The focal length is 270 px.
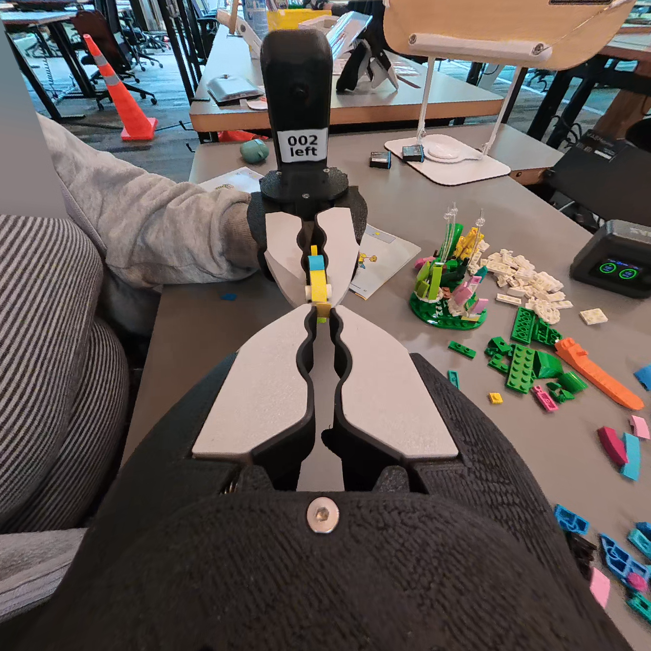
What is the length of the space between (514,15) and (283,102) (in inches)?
18.06

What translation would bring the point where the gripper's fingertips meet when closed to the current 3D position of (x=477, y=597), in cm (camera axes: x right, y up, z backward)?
(2.3, -4.9, 10.4)

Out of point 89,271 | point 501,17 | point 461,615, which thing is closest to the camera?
point 461,615

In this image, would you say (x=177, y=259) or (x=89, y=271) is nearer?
(x=89, y=271)

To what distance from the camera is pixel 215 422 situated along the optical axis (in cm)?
7.1

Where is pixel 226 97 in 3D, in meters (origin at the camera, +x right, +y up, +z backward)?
(-0.224, 0.514, -0.616)

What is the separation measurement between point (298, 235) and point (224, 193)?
0.145 metres

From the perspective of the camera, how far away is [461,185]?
1.584 ft

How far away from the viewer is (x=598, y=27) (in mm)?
351

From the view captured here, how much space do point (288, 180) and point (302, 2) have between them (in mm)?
2099

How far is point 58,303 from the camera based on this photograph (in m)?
0.195

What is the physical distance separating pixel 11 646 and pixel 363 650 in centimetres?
25.1

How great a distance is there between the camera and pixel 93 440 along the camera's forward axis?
0.712 feet

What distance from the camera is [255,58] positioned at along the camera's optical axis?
1.047 meters

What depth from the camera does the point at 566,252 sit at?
36.0 centimetres

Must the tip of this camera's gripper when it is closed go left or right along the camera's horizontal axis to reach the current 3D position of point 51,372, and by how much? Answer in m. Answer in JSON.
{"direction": "left", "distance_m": 0.175}

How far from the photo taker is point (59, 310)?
19.3 cm

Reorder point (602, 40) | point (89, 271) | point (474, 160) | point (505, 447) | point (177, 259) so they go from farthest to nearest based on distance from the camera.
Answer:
point (474, 160) > point (602, 40) > point (177, 259) > point (89, 271) > point (505, 447)

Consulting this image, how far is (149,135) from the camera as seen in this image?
8.774 ft

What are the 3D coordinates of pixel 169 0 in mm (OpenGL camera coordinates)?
(-541, 1123, -944)

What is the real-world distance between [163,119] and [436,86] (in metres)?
3.579

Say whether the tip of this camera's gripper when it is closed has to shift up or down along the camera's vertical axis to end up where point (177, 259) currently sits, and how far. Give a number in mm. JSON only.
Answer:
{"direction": "up", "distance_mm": 63}

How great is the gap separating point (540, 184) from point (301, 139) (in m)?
0.588

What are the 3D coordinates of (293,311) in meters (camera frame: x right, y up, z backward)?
(-0.014, 0.006, -0.119)

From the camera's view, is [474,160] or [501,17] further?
[474,160]

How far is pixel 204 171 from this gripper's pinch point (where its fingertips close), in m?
0.522

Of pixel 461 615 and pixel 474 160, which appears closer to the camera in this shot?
pixel 461 615
